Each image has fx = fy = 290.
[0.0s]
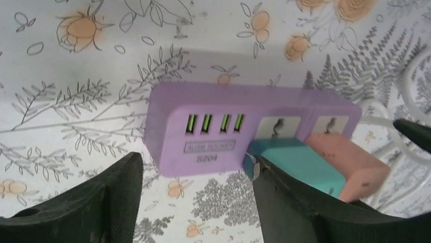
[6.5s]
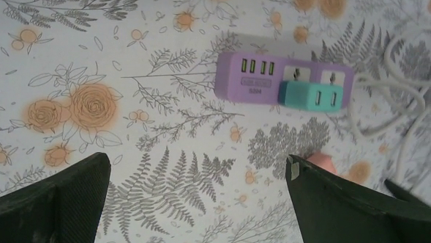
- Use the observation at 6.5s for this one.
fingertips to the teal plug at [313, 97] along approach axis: 4.0 inches
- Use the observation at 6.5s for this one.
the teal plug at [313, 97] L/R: Right
